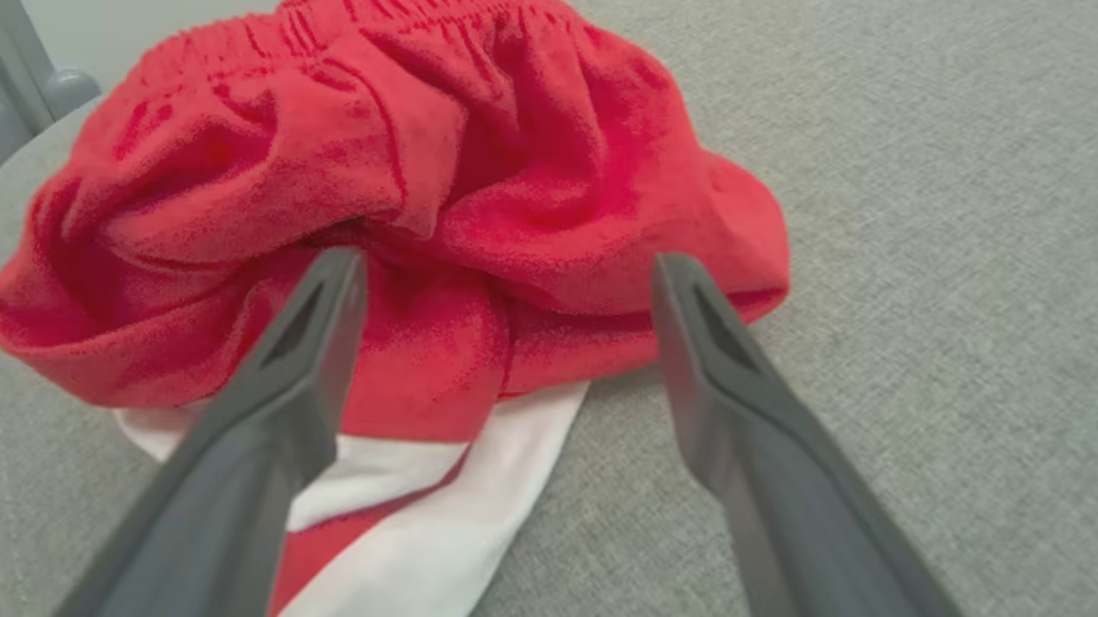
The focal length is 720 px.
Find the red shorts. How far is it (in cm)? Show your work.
Pixel: (421, 127)
Edges: (120, 85), (542, 490)
Span in pixels = sqrt((542 - 120)^2 + (490 - 85)^2) = 585 px
True span: about 12.2 cm
Distance from the camera = focal length * true span / span in pixels = 720 * 12.2 / 585 = 15.0 cm
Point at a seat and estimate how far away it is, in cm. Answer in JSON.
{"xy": [1010, 127], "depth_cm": 22.7}
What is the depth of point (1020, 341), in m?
0.17
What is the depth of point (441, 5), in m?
0.15
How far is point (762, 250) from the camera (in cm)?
16.6
